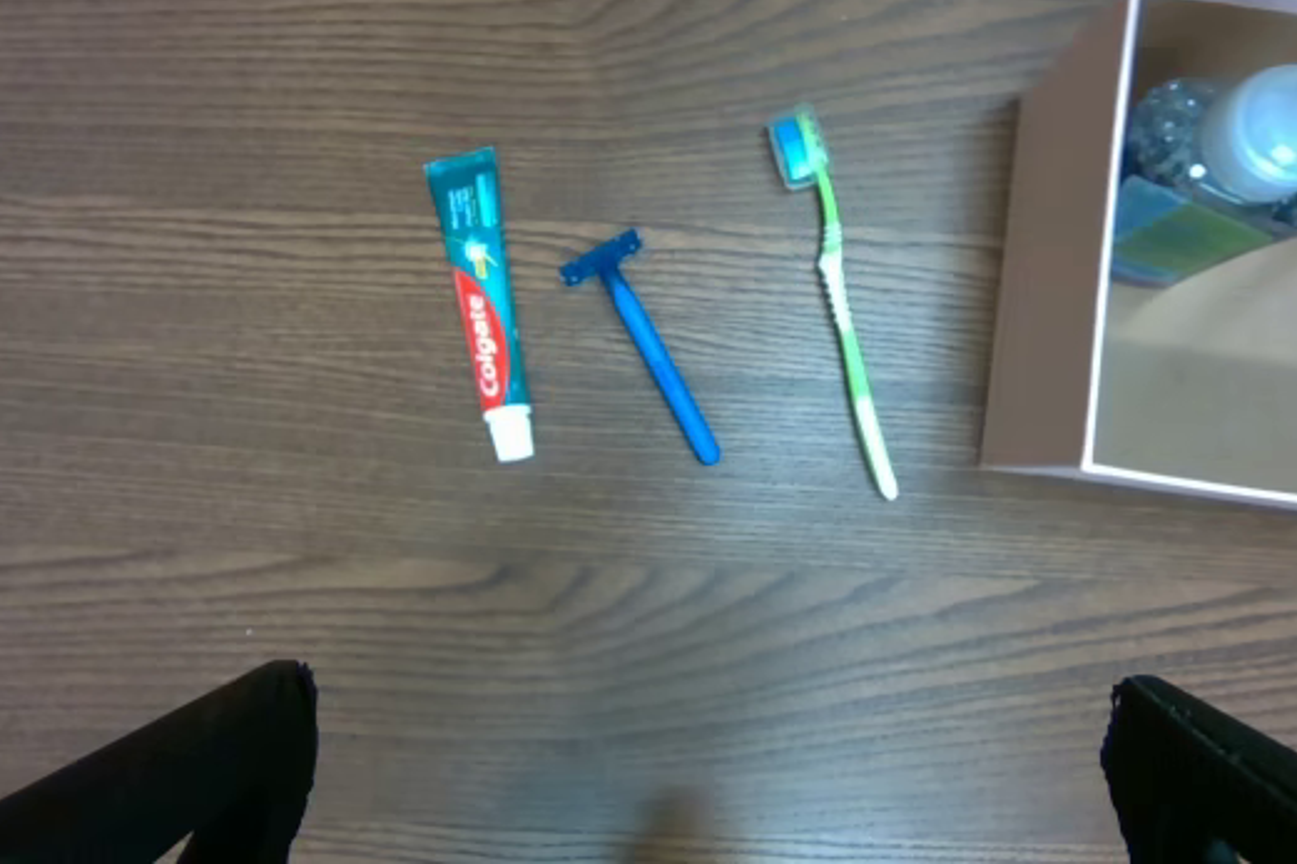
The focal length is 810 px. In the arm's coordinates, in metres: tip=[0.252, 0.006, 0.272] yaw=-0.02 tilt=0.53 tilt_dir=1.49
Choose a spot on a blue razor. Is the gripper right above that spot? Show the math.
Blue razor: pixel (601, 262)
Where the gripper would land: (691, 535)
Gap right in the image ≈ -0.044 m
Gap up in the image ≈ 0.125 m
Image right, in the arm's axes = (cos(yaw), sin(yaw)) = (cos(-0.02), sin(-0.02)) = (1.000, -0.020)
Image up, in the arm's axes = (-sin(yaw), cos(yaw)) = (0.020, 1.000)
Move = gap right · image right + gap up · image up = -0.044 · (1.000, -0.020) + 0.125 · (0.020, 1.000) = (-0.041, 0.126) m
Target = tip + move = (0.252, 0.006) + (-0.041, 0.126) = (0.211, 0.132) m
Length of the move = √((-0.041)² + 0.126²) = 0.133 m
Lined up (within 0.02 m)? 0.133 ≥ 0.02, so no
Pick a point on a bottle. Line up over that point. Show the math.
Bottle: pixel (1231, 187)
Where the gripper would land: (691, 535)
Gap right in the image ≈ 0.179 m
Gap up in the image ≈ 0.126 m
Image right, in the arm's axes = (cos(yaw), sin(yaw)) = (cos(-0.02), sin(-0.02)) = (1.000, -0.020)
Image up, in the arm's axes = (-sin(yaw), cos(yaw)) = (0.020, 1.000)
Move = gap right · image right + gap up · image up = 0.179 · (1.000, -0.020) + 0.126 · (0.020, 1.000) = (0.182, 0.122) m
Target = tip + move = (0.252, 0.006) + (0.182, 0.122) = (0.434, 0.128) m
Length of the move = √(0.182² + 0.122²) = 0.219 m
Already lined up (within 0.02 m)? 0.219 ≥ 0.02, so no
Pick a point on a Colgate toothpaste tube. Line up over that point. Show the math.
Colgate toothpaste tube: pixel (461, 178)
Where the gripper would land: (691, 535)
Gap right in the image ≈ -0.109 m
Gap up in the image ≈ 0.165 m
Image right, in the arm's axes = (cos(yaw), sin(yaw)) = (cos(-0.02), sin(-0.02)) = (1.000, -0.020)
Image up, in the arm's axes = (-sin(yaw), cos(yaw)) = (0.020, 1.000)
Move = gap right · image right + gap up · image up = -0.109 · (1.000, -0.020) + 0.165 · (0.020, 1.000) = (-0.106, 0.167) m
Target = tip + move = (0.252, 0.006) + (-0.106, 0.167) = (0.146, 0.173) m
Length of the move = √((-0.106)² + 0.167²) = 0.198 m
Already lined up (within 0.02 m)? 0.198 ≥ 0.02, so no
